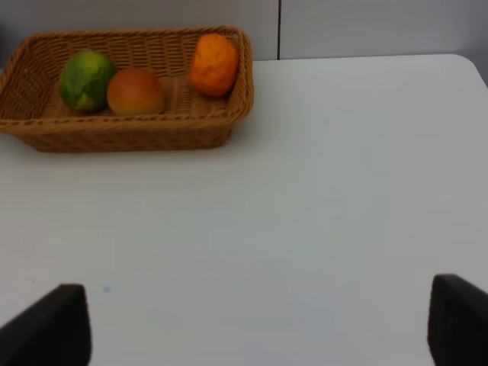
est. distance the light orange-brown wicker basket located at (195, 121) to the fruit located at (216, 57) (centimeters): 11
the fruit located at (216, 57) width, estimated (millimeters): 55
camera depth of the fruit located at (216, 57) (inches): 21
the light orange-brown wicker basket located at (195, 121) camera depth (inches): 19
